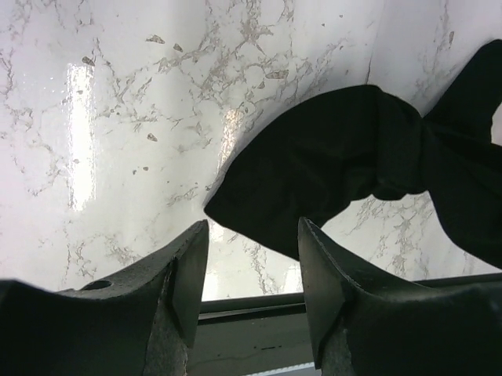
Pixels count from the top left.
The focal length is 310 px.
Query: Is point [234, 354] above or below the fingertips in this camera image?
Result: below
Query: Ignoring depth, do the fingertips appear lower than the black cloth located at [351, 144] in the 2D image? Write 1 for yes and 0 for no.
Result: 1
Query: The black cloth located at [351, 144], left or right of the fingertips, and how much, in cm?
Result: right by 10.9 cm
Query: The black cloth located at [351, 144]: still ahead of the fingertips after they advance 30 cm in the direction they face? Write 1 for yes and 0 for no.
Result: 0
